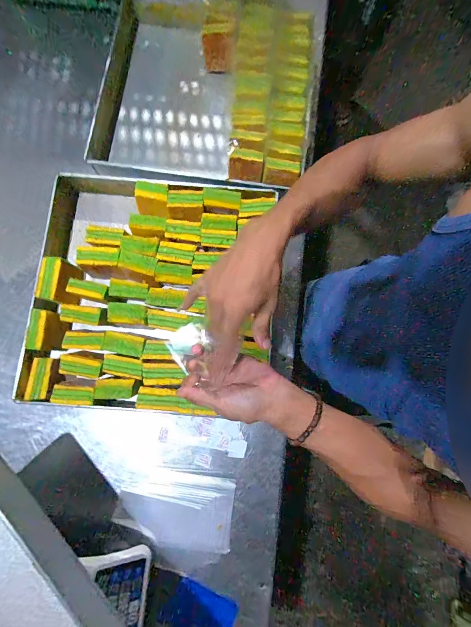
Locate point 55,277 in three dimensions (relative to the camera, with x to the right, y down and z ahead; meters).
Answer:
(-0.338, -0.068, 0.536)

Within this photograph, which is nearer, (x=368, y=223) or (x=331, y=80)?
(x=368, y=223)

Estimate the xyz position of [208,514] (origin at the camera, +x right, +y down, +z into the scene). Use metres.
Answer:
(-0.049, 0.367, 0.527)

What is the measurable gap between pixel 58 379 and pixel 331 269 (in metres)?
0.49

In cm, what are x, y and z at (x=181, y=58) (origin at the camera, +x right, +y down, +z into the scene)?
(-12.1, -57.2, 63.1)

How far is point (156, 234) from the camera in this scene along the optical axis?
540 mm

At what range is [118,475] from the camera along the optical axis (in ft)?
1.74

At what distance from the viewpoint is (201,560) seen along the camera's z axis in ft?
1.65

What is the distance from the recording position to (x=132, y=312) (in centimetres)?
52.0

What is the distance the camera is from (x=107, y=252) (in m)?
0.54

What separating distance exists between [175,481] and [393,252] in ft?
1.73

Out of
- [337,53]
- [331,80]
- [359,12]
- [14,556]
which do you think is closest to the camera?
[359,12]

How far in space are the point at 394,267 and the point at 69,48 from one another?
29.80 inches

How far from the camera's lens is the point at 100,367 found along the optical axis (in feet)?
1.66

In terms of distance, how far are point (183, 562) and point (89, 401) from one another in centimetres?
32.4

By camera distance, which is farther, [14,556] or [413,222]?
[14,556]

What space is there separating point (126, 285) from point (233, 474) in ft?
1.32

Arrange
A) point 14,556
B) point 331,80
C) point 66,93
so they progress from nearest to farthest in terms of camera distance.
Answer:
point 331,80, point 14,556, point 66,93

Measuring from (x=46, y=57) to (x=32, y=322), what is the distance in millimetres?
544

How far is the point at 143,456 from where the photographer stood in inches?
21.37

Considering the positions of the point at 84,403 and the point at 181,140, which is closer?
the point at 84,403

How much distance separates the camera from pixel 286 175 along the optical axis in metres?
0.57

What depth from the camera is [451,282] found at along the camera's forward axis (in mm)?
339
